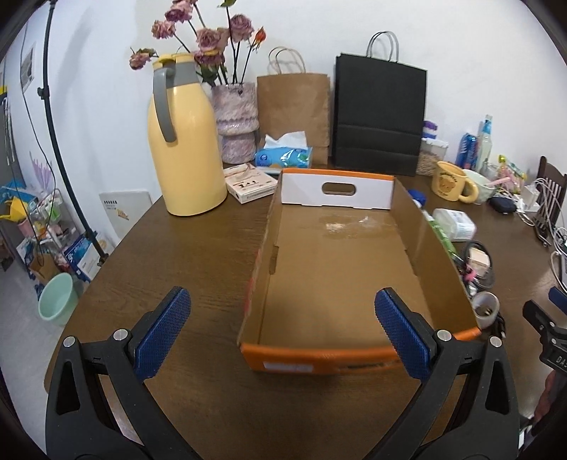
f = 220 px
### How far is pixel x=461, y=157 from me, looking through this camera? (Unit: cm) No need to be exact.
56 centimetres

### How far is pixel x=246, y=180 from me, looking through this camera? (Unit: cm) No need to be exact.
47 centimetres

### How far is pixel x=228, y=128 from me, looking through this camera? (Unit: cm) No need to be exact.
54 centimetres

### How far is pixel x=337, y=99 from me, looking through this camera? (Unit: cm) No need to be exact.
48 centimetres

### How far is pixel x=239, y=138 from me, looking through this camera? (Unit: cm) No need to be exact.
57 centimetres

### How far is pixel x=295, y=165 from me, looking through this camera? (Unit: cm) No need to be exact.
51 centimetres

